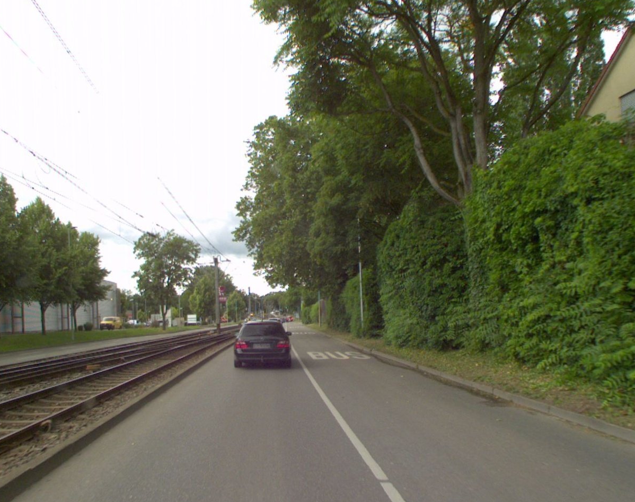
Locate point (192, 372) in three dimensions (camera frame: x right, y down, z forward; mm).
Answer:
(-3640, 3407, 14053)

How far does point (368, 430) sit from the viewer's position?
6754 millimetres

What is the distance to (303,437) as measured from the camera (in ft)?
20.7

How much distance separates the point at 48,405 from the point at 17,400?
591mm

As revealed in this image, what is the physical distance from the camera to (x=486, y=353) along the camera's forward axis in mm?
14192

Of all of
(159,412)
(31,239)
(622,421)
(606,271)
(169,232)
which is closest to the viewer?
(622,421)

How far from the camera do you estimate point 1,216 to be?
37.7 m

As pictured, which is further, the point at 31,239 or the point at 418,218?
the point at 31,239

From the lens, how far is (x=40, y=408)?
845 centimetres

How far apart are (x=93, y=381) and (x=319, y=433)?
26.1 ft

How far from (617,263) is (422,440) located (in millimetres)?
4333

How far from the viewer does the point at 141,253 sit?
238 ft

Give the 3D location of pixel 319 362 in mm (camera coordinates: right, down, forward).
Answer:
(-23, 3748, 17279)

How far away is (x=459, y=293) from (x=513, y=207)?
6.71 meters

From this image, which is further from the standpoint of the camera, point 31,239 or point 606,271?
point 31,239

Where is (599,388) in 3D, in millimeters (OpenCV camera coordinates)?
(4244, 2119, 8366)

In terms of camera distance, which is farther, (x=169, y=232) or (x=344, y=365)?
(x=169, y=232)

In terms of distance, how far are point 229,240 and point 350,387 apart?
1336 inches

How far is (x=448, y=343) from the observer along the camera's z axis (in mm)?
17477

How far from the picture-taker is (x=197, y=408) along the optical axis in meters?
8.17

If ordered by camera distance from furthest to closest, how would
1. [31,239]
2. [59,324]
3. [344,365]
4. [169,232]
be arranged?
1. [169,232]
2. [59,324]
3. [31,239]
4. [344,365]

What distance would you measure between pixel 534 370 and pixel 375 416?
4389mm

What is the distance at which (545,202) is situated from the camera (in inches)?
383
